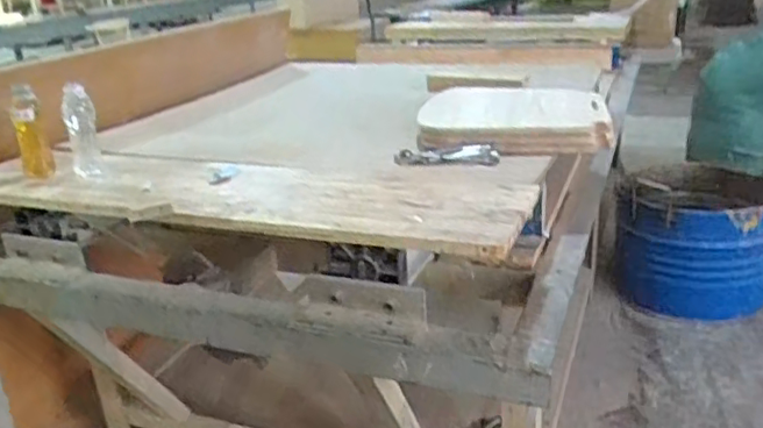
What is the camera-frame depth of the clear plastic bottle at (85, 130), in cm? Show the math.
Edges: (74, 81), (88, 178)
Actual size parallel to the image plane ≈ 20.2 cm
Apparent size = √((88 - 74)² + (178 - 81)²) = 98 px
Focal length ≈ 680 px
Depth = focal length × actual size / apparent size = 680 × 20.2 / 98 = 140.2 cm
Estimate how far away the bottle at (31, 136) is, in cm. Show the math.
Edges: (18, 83), (42, 178)
Actual size parallel to the image plane ≈ 20.2 cm
Apparent size = √((42 - 18)² + (178 - 83)²) = 98 px
Depth = focal length × actual size / apparent size = 680 × 20.2 / 98 = 140.2 cm
